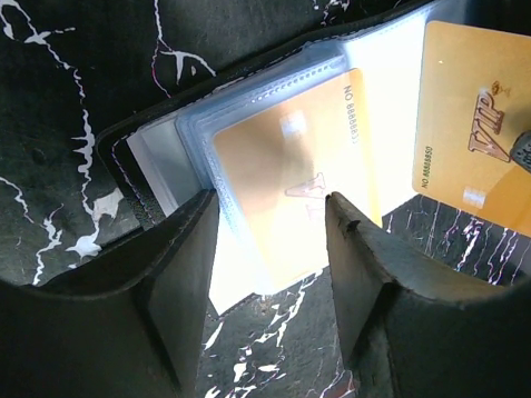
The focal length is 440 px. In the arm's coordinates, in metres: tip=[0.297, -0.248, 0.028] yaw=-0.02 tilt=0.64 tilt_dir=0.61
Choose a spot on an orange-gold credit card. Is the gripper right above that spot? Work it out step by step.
Orange-gold credit card: at (492, 86)
Going straight down, the gripper lands at: (265, 195)
Gap right in the picture ≈ 0.075 m
Gap up in the picture ≈ 0.036 m
Picture right, in the arm's axes = (cos(yaw), sin(yaw)) = (cos(-0.02), sin(-0.02)) = (1.000, -0.020)
Picture up, in the arm's axes = (-sin(yaw), cos(yaw)) = (0.020, 1.000)
Move = gap right · picture right + gap up · picture up = 0.075 · (1.000, -0.020) + 0.036 · (0.020, 1.000) = (0.076, 0.034) m
Target = tip + move = (0.297, -0.248) + (0.076, 0.034) = (0.373, -0.214) m
Distance to move = √(0.076² + 0.034²) = 0.083 m
Lined up (within 0.02 m)? 0.083 ≥ 0.02, so no
